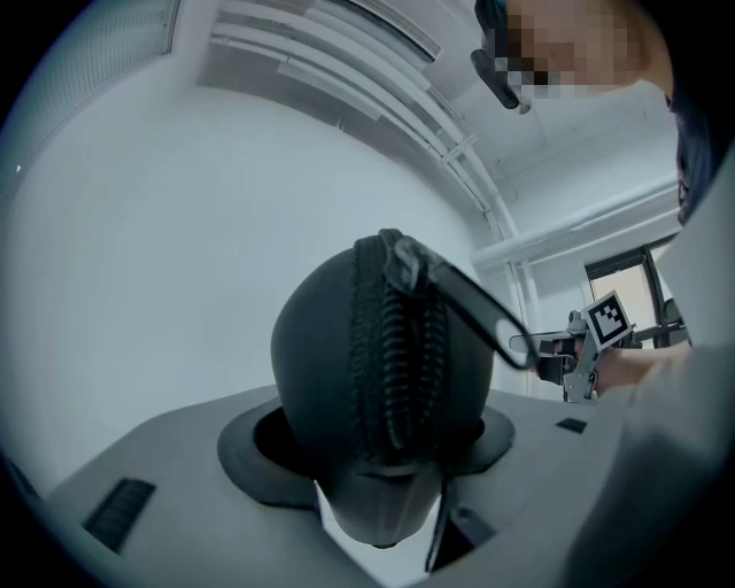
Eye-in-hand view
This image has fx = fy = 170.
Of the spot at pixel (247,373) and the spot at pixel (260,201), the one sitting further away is the spot at pixel (260,201).
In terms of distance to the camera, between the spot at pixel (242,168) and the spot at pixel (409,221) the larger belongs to the spot at pixel (409,221).
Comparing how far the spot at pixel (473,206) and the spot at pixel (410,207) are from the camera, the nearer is the spot at pixel (410,207).
